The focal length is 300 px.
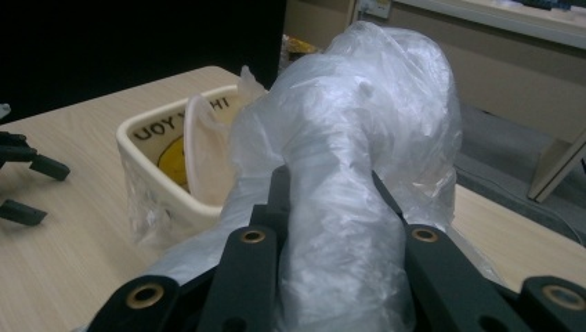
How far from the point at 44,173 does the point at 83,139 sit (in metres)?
0.10

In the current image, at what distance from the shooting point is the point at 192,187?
0.765 ft

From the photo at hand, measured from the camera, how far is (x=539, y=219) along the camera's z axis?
53.46 inches

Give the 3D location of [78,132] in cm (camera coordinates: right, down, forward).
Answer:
(-35.3, -5.6, 49.1)

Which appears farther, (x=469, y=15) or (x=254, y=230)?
(x=469, y=15)

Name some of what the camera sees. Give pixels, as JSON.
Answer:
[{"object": "bin", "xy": [162, 162]}, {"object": "plastic bag", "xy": [346, 180]}]

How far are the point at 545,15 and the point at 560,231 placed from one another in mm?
905

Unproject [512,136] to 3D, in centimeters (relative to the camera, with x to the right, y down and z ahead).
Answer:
(140.8, -19.0, 191.3)

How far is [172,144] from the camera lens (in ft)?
1.07

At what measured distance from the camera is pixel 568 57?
3.786ft

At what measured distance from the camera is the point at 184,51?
4.203 ft

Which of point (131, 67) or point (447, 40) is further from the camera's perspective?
point (447, 40)

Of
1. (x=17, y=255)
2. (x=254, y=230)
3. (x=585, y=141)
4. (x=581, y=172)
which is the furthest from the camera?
(x=581, y=172)

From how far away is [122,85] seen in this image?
3.760 ft

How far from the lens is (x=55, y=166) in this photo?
1.275 feet

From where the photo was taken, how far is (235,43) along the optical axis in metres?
1.47

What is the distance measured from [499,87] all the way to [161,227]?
61.61 inches

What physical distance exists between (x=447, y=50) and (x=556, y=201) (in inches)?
36.14
